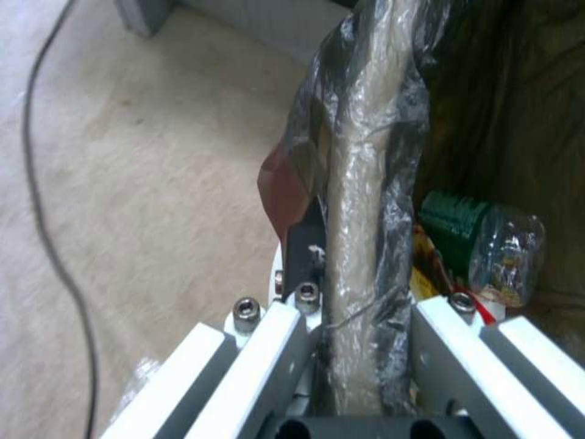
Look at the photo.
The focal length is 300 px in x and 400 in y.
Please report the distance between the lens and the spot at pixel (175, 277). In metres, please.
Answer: 0.464 metres
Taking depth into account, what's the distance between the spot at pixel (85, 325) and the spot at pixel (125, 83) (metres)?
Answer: 0.372 metres
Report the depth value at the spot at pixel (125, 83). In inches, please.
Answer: 23.9 inches
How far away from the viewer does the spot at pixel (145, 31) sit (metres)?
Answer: 0.631 metres
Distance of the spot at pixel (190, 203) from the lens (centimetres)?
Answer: 50.9 centimetres
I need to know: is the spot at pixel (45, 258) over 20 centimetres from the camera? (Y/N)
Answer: Y
